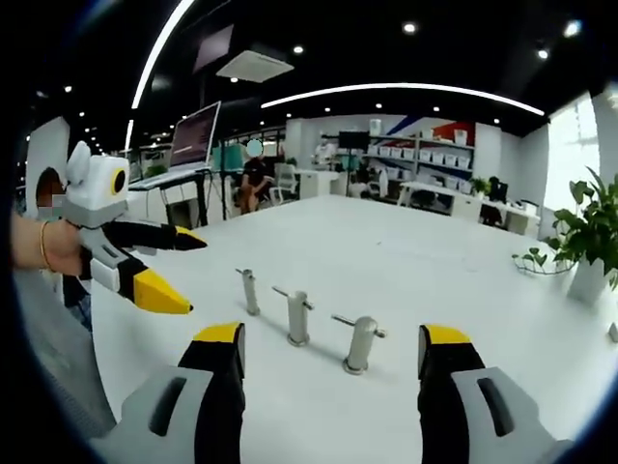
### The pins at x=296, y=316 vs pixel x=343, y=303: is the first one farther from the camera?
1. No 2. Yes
1

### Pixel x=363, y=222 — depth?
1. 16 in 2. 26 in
2

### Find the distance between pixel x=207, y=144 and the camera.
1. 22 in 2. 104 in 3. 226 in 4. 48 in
1

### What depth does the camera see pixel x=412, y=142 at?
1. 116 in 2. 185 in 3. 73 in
2

